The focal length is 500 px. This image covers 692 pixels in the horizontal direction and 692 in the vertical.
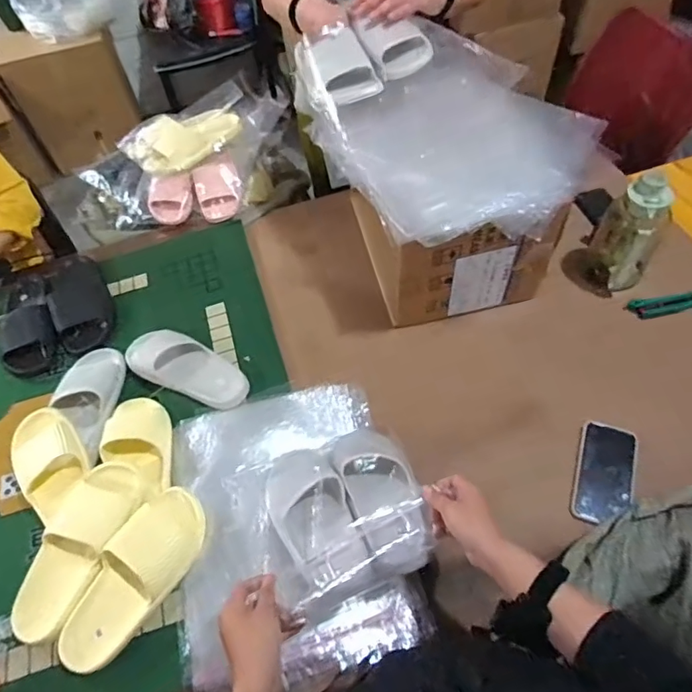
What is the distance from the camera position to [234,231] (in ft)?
3.580

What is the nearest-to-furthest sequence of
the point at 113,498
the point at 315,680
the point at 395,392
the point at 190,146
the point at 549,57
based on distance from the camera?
the point at 315,680
the point at 113,498
the point at 395,392
the point at 190,146
the point at 549,57

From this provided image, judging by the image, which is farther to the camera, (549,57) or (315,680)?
(549,57)

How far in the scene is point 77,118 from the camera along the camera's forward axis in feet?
6.664

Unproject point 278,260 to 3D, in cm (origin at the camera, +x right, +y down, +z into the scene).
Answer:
(-13.8, -17.5, 102.2)

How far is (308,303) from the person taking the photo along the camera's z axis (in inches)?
37.72

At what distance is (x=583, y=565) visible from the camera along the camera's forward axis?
0.657 meters

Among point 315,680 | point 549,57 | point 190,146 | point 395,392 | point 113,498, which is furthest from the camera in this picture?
point 549,57

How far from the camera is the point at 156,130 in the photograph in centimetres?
109.2

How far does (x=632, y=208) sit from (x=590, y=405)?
0.339 meters

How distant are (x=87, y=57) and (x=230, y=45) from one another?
557 millimetres

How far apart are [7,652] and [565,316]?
3.334 ft

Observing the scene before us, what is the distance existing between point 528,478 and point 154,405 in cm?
62.6

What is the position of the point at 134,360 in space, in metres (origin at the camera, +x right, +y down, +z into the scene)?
(-0.377, 0.027, 0.885)

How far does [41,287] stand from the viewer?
101.5 cm

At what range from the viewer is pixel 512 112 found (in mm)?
824

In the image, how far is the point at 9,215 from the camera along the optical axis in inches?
41.83

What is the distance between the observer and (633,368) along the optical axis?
0.842m

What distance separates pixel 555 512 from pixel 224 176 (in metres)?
0.910

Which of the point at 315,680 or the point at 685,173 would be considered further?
the point at 685,173

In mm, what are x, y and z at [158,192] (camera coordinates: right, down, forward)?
(-412, -337, 1091)

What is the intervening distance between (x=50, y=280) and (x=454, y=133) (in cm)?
83.8

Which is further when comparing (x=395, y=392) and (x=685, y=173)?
(x=685, y=173)
